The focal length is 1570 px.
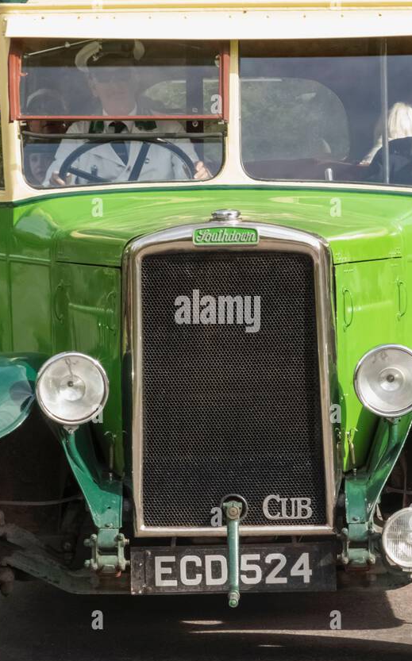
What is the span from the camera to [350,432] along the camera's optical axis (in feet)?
19.5

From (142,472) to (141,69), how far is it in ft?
6.61

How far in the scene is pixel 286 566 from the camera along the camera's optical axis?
564 cm

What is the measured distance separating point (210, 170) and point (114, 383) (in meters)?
1.29

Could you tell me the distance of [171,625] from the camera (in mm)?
6792

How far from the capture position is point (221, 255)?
218 inches

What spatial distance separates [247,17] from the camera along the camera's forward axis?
266 inches

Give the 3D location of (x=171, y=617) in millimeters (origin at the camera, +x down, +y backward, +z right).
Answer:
(1270, -6937, -151)

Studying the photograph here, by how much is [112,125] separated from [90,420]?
5.35 feet

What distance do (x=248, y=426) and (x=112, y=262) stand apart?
2.67ft

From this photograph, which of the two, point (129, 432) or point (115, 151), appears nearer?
point (129, 432)

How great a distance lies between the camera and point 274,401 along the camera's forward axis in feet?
18.6

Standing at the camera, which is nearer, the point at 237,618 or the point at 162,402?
the point at 162,402

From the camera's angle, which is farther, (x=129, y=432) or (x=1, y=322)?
(x=1, y=322)

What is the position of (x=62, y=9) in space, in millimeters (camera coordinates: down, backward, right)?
(-1383, -6798, -619)

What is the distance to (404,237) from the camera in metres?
6.33

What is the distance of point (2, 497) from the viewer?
20.6ft

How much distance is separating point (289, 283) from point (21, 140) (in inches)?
73.8

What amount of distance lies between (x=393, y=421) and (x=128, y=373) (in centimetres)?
98

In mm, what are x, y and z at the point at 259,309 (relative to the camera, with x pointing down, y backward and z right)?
(-76, -5586, 192)

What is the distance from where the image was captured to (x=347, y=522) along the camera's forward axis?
18.7 feet
